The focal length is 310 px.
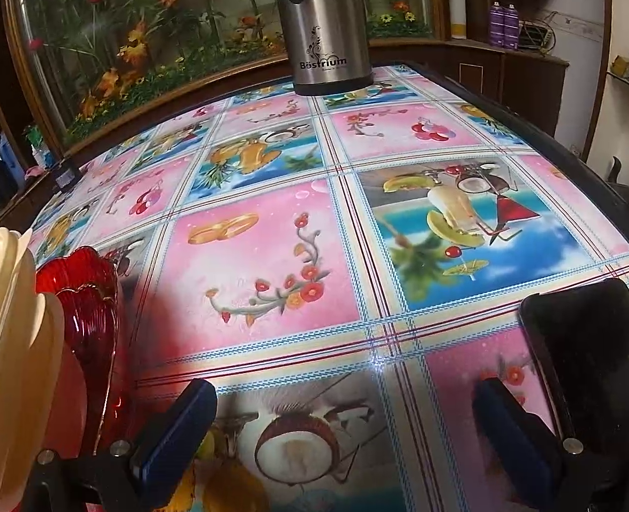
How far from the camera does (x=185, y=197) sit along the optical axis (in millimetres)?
267

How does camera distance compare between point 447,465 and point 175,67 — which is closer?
point 447,465

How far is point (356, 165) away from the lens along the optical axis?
0.24 meters

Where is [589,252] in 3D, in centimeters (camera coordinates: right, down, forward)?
(16.9, -0.8, 13.6)

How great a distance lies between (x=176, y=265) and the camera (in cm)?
19.8

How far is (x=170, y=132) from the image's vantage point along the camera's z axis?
46.5 cm

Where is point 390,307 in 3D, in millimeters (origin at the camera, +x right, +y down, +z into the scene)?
(36, 24, 142)

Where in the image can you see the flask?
[326,21]

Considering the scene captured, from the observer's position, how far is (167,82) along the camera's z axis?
106.3cm

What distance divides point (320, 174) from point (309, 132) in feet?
0.33

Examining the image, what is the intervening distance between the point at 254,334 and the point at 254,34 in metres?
1.30

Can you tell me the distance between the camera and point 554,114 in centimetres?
105.8

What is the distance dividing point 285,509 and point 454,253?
14.8 cm

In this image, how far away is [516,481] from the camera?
0.06 m

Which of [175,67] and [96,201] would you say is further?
[175,67]

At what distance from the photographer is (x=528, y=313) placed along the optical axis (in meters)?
0.11

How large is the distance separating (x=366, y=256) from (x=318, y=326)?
1.96 inches

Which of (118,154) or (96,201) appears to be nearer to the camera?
(96,201)
